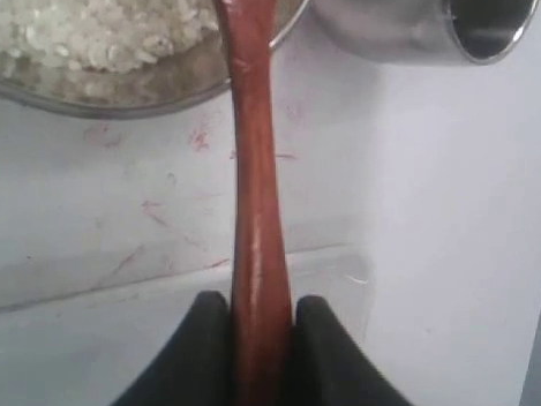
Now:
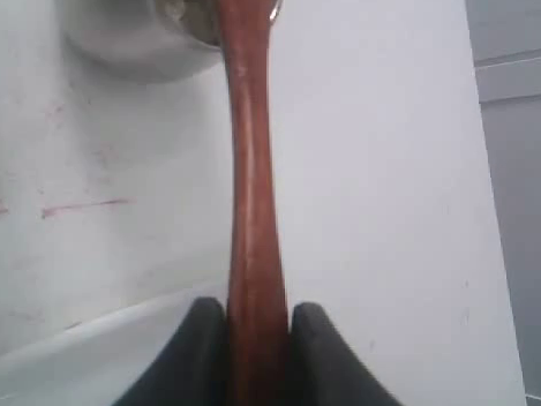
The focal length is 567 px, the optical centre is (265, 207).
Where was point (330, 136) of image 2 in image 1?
[461, 137]
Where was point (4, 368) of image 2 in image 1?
[167, 285]
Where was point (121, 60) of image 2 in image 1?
[352, 34]
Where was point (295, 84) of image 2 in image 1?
[453, 80]
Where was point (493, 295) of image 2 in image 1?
[528, 314]
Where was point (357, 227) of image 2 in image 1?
[452, 227]
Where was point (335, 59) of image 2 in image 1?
hidden
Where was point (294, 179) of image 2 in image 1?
[422, 170]
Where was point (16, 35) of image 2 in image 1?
out of view
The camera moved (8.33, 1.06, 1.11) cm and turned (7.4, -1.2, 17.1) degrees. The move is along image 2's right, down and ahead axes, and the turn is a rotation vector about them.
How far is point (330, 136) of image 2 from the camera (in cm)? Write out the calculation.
Same point in image 1: (461, 137)
Lens distortion: small
Corrected for the turn = (461, 137) rotated by (-7.4, 1.2, -17.1) degrees = (453, 154)
Disparity in x = 453 - 330 = 123 px
Pixels from centre = 453 - 265 = 188 px
Depth = (focal length * move right - pixels from centre * move ahead) / disparity = (567 * 8.33 - 188 * 1.11) / 123 = (4723.11 - 208.68) / 123 = 4514.43 / 123 = 36.7 cm
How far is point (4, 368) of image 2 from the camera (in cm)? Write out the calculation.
Same point in image 1: (167, 285)
Lens distortion: small
Corrected for the turn = (167, 285) rotated by (-7.4, 1.2, -17.1) degrees = (215, 385)
Disparity in x = 215 - 4 = 211 px
Pixels from centre = 215 - 265 = -50 px
Depth = (focal length * move right - pixels from centre * move ahead) / disparity = (567 * 8.33 - (-50) * 1.11) / 211 = (4723.11 - (-55.5)) / 211 = 4778.61 / 211 = 22.6 cm
